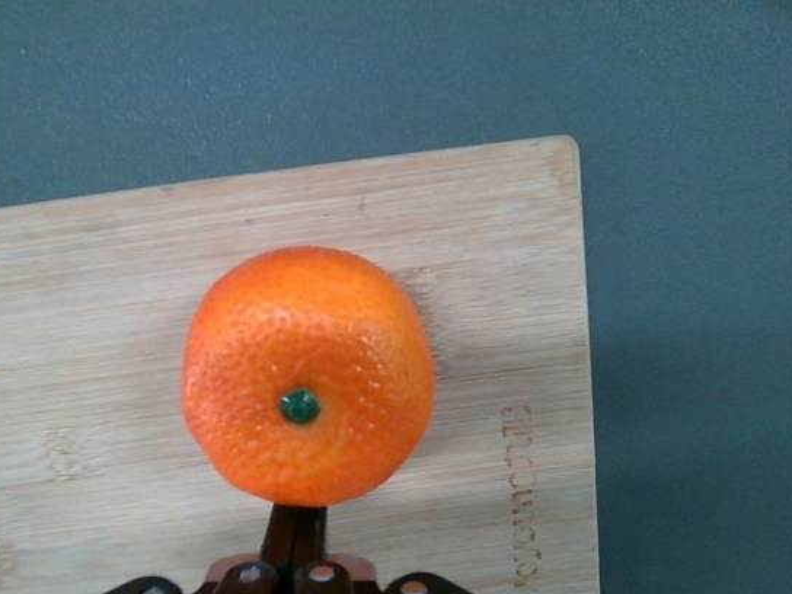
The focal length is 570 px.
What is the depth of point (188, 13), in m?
0.18
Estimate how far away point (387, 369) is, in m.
0.13
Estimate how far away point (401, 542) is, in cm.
19.8
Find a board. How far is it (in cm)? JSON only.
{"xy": [38, 479], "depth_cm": 19.3}
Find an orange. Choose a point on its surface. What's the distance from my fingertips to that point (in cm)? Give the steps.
Where the fingertips would meet: at (300, 557), depth ≈ 16.4 cm
Orange: at (310, 373), depth ≈ 12.6 cm
Forward = object depth − fingertip depth = 12.6 − 16.4 = -3.8 cm
Right of the fingertips ≈ 0.5 cm
Down from the fingertips ≈ -5.6 cm
Distance = √(forward² + right² + down²) = √((-3.8)² + 0.5² + (-5.6)²) = 6.8 cm
